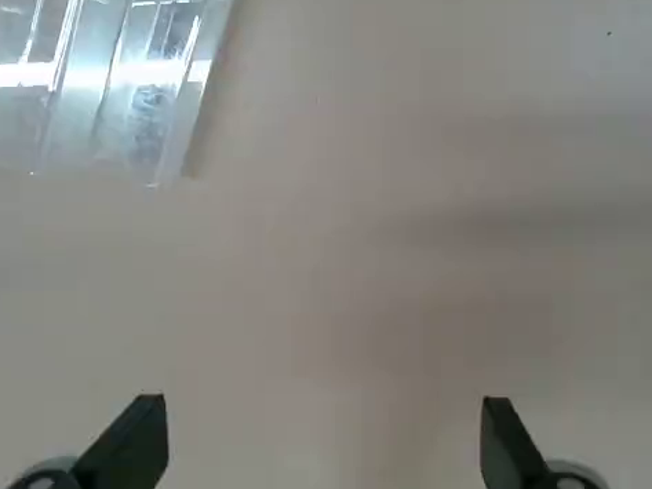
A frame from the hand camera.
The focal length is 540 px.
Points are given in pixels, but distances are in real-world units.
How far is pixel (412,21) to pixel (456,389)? About 41 centimetres.
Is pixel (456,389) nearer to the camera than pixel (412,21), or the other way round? Looks like pixel (412,21).
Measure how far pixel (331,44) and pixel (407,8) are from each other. ~8 centimetres
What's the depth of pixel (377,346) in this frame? It's roughly 61 centimetres from the lens.
